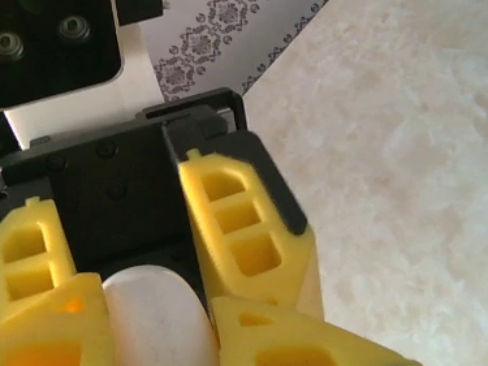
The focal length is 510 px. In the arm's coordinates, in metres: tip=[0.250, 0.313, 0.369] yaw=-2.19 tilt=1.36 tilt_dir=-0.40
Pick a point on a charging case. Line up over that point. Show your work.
Charging case: at (159, 323)
Spot straight below the gripper: (172, 313)
Error right in the picture ≈ 0.009 m, after correcting for the viewing angle (in raw pixels, the point is left of the landing spot)
Error up in the picture ≈ -0.009 m
Picture right, in the arm's axes = (cos(yaw), sin(yaw)) = (cos(-2.19), sin(-2.19)) = (-0.580, -0.814)
Picture up, in the arm's axes = (-sin(yaw), cos(yaw)) = (0.814, -0.580)
Move = error right * picture right + error up * picture up = 0.009 * (-0.580, -0.814) + (-0.009) * (0.814, -0.580) = (-0.013, -0.002) m
Target = tip + move = (0.250, 0.313) + (-0.013, -0.002) = (0.237, 0.311) m
Distance to move = sqrt((-0.013)^2 + (-0.002)^2) = 0.013 m
Lined up before moving (within 0.02 m)? 0.013 < 0.02, so yes
